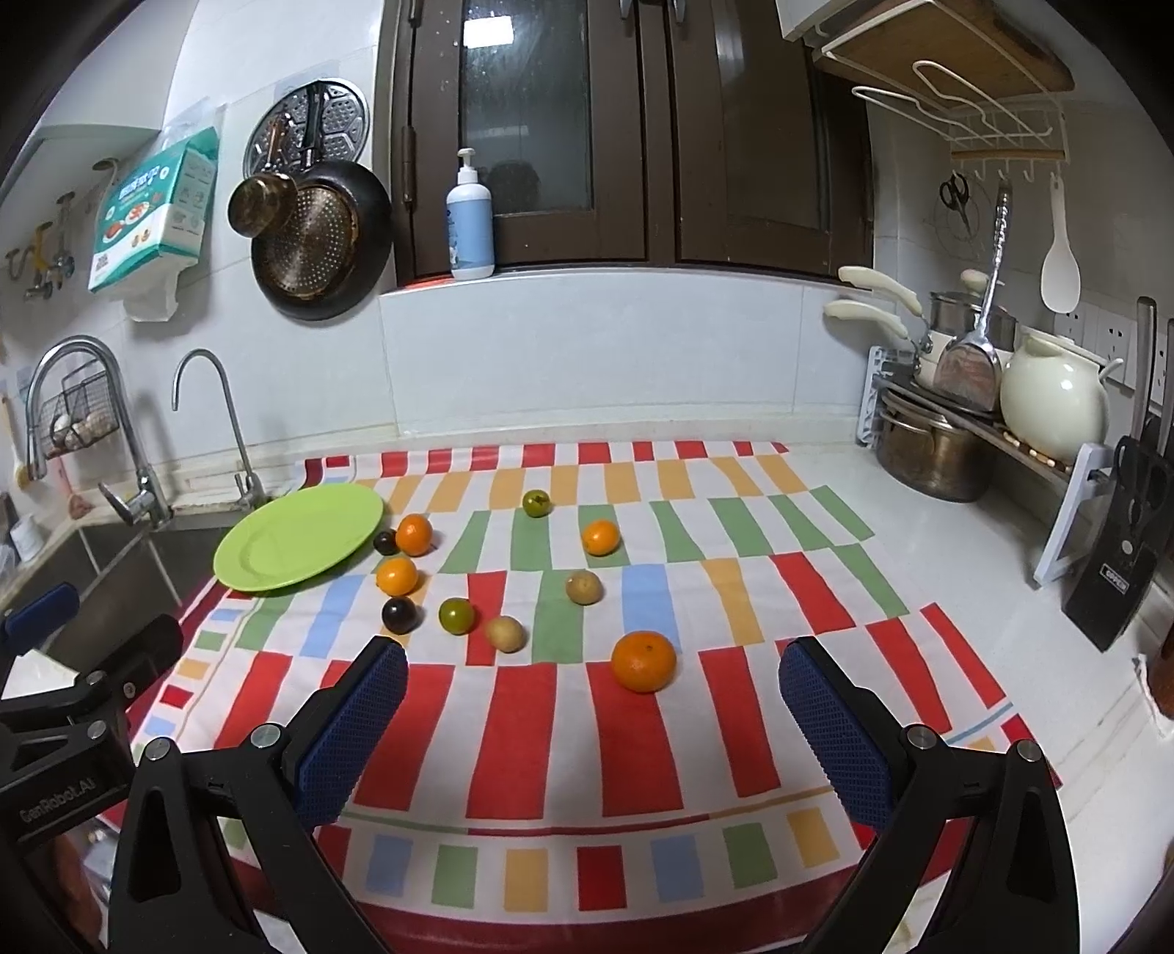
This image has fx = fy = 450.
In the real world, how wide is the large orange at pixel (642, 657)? ~41 millimeters.
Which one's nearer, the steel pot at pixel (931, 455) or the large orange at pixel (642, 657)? The large orange.
